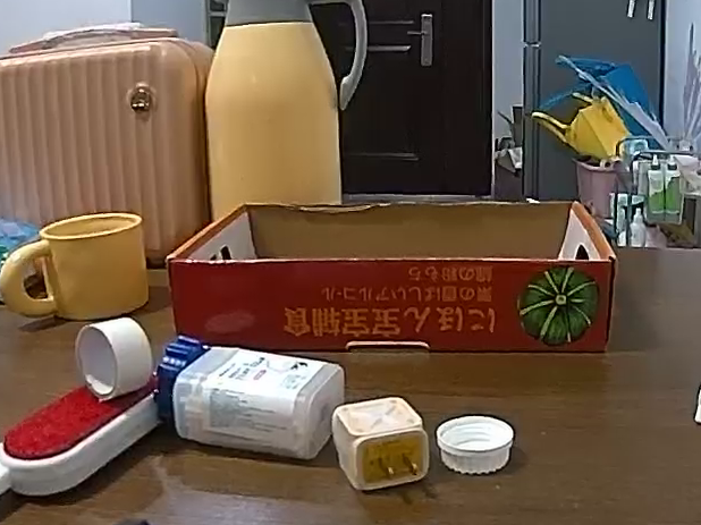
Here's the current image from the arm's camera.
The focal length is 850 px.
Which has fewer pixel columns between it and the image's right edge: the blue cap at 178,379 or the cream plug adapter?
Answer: the cream plug adapter
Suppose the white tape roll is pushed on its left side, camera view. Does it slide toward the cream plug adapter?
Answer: yes
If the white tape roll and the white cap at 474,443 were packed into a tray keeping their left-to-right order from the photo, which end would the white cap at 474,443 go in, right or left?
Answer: right
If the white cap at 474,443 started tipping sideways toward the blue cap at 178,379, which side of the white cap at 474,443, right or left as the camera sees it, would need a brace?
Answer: left
